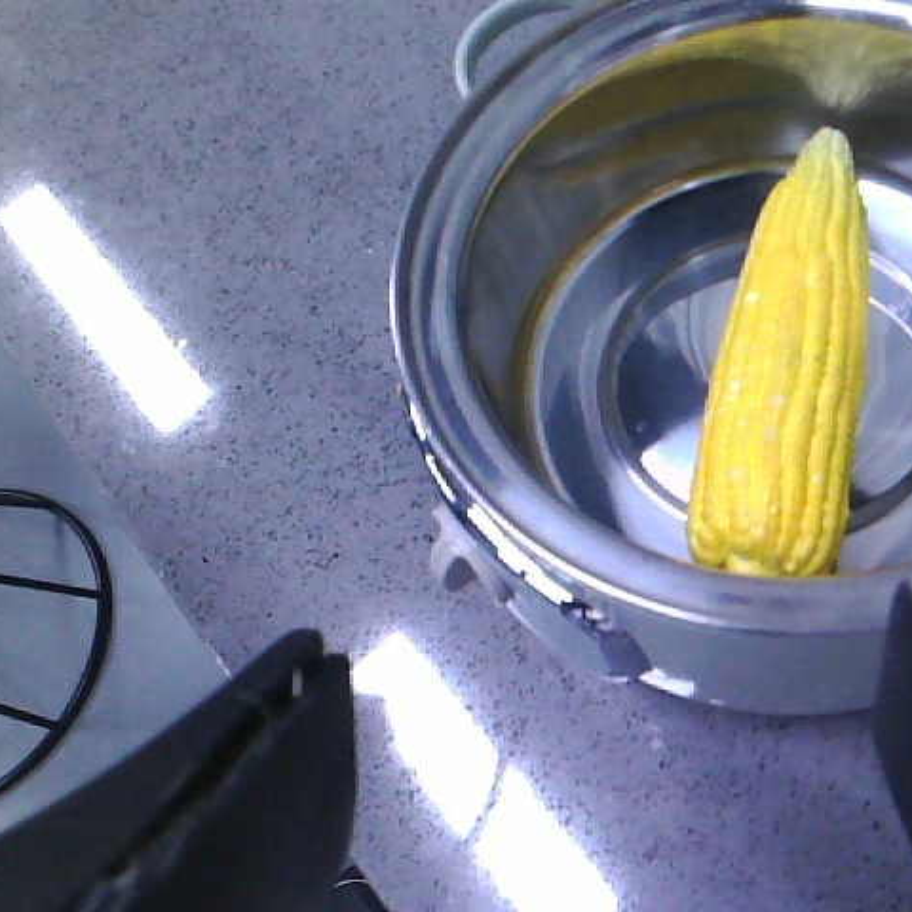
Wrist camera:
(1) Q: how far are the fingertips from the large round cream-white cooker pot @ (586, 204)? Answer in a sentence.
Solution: The separation between the fingertips and the large round cream-white cooker pot measures 26.6 cm.
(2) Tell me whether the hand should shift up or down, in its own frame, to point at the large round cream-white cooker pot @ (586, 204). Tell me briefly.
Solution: It's up in the gripper's frame.
